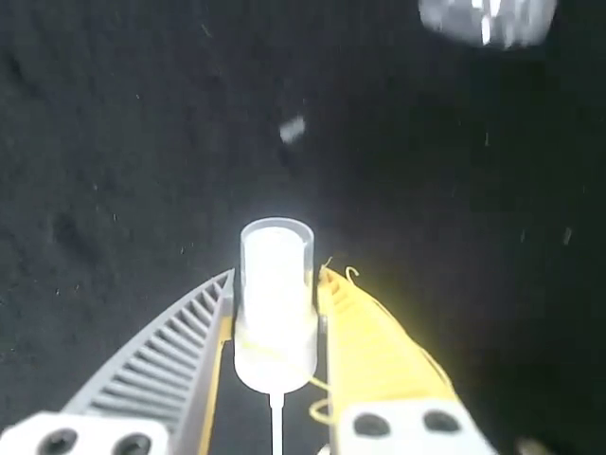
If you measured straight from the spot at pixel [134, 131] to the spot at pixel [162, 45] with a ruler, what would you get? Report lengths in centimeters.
3.9 centimeters.
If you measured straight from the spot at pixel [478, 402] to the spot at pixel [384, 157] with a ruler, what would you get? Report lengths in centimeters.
12.3 centimeters.
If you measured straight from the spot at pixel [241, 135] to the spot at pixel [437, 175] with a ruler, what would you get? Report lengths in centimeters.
8.7 centimeters.
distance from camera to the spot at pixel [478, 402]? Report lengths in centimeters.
20.3 centimeters.
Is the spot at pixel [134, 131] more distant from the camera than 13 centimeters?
Yes.
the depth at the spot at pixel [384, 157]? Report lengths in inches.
7.3 inches.
